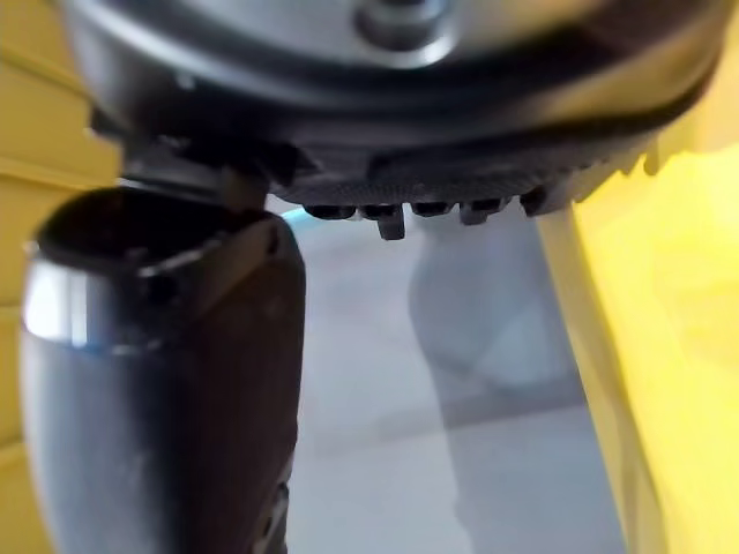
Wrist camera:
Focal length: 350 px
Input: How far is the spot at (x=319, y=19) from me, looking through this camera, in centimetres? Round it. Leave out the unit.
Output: 4
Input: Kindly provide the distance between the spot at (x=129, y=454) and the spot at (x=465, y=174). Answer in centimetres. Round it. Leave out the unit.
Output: 7
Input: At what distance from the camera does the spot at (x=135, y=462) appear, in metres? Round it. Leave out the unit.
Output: 0.04
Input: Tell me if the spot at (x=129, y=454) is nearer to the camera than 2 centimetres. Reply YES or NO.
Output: NO
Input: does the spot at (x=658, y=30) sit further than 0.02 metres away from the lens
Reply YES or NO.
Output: YES
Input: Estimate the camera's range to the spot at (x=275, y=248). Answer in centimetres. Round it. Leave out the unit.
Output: 7
